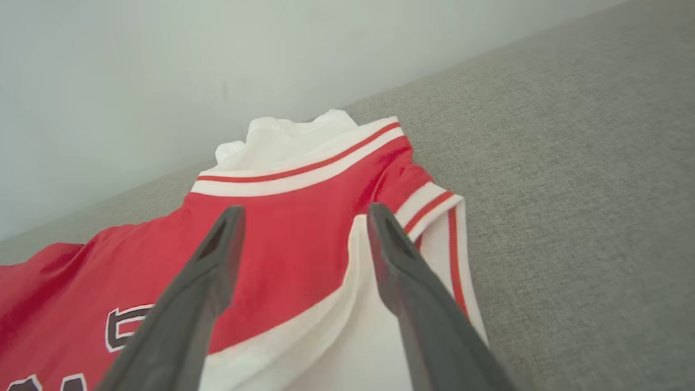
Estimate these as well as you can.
Q1. Is point (331, 315) in excess of 3.5 inches from the lens?
A1. Yes

Q2. Tell me the distance between the camera and point (504, 201).
A2. 6.6 inches

Q3. What's the spatial distance between point (504, 201) and point (646, 99)?
A3. 4.0 inches

